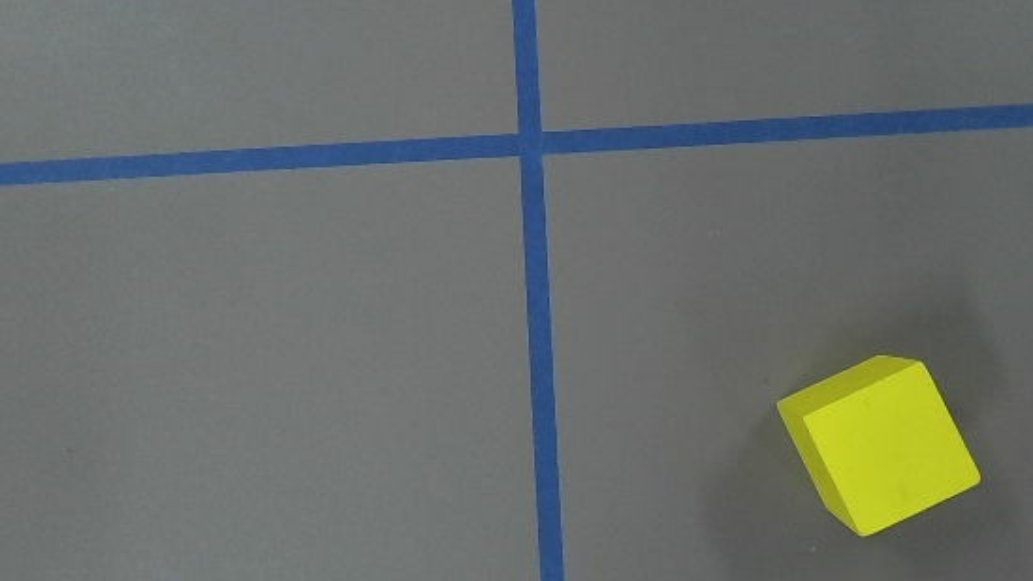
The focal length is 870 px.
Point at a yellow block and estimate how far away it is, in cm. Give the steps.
Location: (877, 446)
Opposite edges: (843, 370), (915, 515)
Size in pixels = sqrt((915 - 843)^2 + (515 - 370)^2) = 162 px
Physical size ≈ 6.3 cm
Depth = focal length * physical size / size in pixels = 870 * 6.3 / 162 = 33.8 cm
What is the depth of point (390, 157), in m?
0.382
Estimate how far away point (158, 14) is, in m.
0.388
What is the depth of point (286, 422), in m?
0.376
